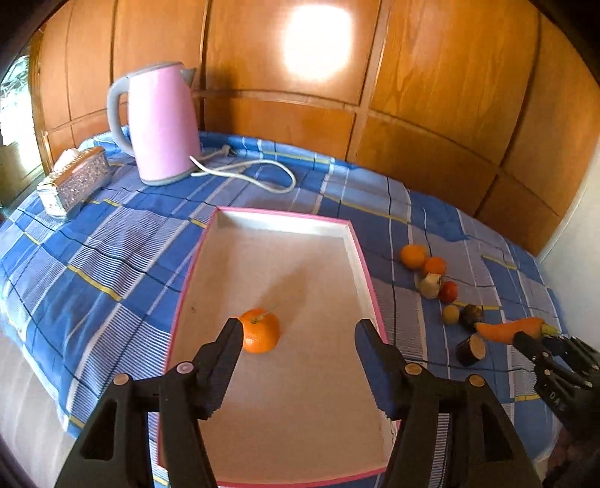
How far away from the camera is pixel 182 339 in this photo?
18.0cm

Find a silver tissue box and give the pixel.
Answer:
(75, 182)

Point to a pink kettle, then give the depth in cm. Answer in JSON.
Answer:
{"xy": [161, 124], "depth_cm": 30.2}

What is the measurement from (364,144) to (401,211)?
0.184 metres

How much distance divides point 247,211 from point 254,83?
0.346 metres

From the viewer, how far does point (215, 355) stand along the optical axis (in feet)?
0.257

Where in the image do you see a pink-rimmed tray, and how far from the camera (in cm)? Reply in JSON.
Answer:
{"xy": [337, 275], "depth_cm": 27.9}

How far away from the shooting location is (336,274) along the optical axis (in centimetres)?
27.9

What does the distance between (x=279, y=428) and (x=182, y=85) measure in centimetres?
50.2

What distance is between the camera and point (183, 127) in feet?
1.106

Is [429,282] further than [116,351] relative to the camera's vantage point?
Yes

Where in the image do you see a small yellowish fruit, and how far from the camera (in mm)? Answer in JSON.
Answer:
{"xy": [451, 314], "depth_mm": 246}

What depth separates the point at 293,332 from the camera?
219mm

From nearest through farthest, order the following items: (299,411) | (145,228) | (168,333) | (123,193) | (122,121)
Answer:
(299,411)
(168,333)
(145,228)
(123,193)
(122,121)

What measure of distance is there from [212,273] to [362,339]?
0.643 feet

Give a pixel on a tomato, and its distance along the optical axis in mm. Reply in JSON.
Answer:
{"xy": [449, 292], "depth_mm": 270}

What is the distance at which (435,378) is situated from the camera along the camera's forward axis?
64mm

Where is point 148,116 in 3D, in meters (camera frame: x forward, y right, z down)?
(0.281, -0.262, -0.253)

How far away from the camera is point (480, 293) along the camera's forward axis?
11.66 inches

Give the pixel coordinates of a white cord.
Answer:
(259, 173)

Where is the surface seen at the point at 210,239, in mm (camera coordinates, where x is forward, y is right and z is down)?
(268, -106, -27)

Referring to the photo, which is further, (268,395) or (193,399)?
(268,395)

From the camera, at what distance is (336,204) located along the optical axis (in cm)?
39.6
